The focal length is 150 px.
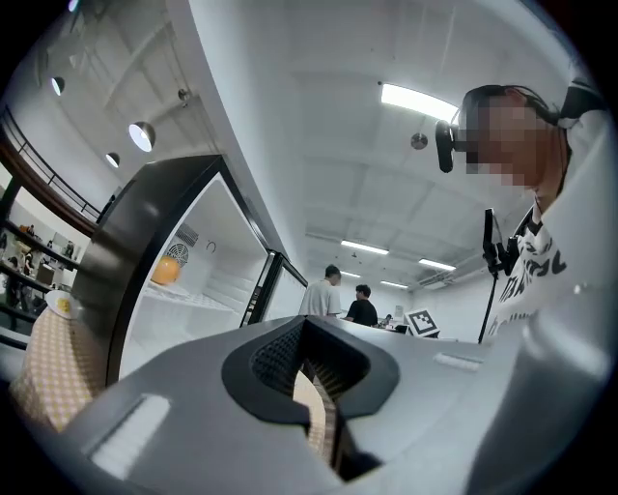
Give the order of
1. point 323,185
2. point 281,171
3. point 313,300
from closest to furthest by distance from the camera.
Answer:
point 313,300 → point 281,171 → point 323,185

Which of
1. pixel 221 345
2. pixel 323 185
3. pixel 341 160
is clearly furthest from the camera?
pixel 323 185

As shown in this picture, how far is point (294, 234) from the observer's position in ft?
11.576

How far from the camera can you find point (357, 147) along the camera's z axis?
222.9 cm

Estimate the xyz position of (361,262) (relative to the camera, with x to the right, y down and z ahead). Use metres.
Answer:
(2.231, 0.686, 5.725)

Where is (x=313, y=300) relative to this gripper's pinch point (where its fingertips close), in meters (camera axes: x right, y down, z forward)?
(0.058, 0.513, 1.349)

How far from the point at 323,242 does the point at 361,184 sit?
2633mm

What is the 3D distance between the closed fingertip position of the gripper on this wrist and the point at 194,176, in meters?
0.263

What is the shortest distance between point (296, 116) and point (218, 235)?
2.568m

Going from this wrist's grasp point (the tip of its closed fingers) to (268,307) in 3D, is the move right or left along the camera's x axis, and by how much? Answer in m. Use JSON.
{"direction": "left", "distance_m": 0.149}

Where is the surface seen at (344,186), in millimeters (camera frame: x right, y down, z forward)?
(833, -1337, 3079)

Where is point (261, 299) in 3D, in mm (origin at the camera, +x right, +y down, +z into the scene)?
(-162, 190, 488)

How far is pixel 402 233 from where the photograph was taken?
3.767 meters

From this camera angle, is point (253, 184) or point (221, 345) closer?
point (221, 345)

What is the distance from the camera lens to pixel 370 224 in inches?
154.45

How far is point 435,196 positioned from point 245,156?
3.559m

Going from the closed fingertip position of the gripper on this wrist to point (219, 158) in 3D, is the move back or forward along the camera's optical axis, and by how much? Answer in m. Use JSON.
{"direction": "forward", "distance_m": 0.103}

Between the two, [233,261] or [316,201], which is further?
[316,201]

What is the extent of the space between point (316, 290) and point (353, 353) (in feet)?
4.891

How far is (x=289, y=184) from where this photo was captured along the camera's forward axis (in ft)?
8.199

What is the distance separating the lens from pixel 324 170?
113.44 inches

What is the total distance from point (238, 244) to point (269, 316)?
298mm

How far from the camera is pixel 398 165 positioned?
225.6 centimetres

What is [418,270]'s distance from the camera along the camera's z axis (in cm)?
509.6

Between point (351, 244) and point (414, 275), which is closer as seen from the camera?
point (351, 244)

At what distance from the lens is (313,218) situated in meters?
4.372

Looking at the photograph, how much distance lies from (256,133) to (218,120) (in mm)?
473
